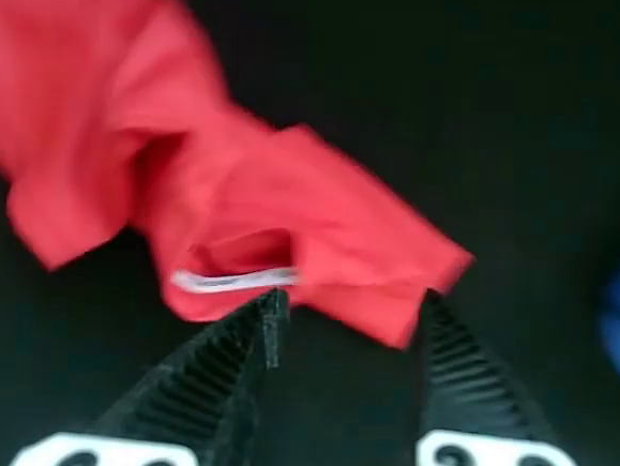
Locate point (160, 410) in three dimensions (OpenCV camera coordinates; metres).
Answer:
(-0.027, 0.032, 0.088)

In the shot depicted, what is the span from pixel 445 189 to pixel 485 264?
0.044 metres

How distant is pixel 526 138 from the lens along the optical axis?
0.249m

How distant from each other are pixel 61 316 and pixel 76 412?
0.052m

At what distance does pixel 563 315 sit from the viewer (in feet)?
0.842

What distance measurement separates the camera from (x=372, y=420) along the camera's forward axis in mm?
261

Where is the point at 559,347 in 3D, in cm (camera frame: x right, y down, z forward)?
(13.0, 6.0, 25.8)

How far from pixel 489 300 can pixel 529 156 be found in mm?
76

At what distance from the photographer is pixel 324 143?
0.811 ft

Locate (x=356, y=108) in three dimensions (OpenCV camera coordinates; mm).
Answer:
(23, -63, 246)

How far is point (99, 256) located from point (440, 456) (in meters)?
0.219

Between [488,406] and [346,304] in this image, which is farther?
[346,304]

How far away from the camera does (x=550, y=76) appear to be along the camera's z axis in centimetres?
24.7

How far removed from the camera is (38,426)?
258 millimetres

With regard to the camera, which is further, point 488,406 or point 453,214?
point 453,214

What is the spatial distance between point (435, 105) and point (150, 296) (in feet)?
0.579

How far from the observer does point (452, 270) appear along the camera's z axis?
0.253m

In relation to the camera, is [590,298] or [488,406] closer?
[488,406]

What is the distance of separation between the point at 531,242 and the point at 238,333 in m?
0.193

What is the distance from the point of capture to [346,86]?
245 millimetres

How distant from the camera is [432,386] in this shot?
3.70 inches
